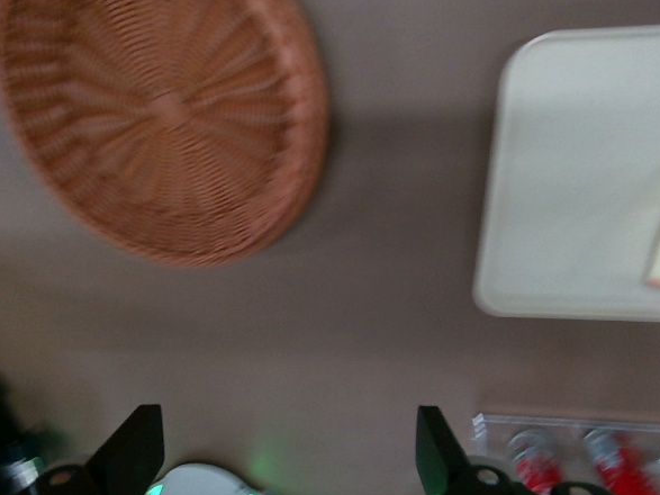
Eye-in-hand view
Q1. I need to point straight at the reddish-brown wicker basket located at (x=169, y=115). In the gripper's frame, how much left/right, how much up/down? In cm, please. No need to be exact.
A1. left 13, up 16

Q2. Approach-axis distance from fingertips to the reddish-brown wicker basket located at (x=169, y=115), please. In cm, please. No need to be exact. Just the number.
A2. 28

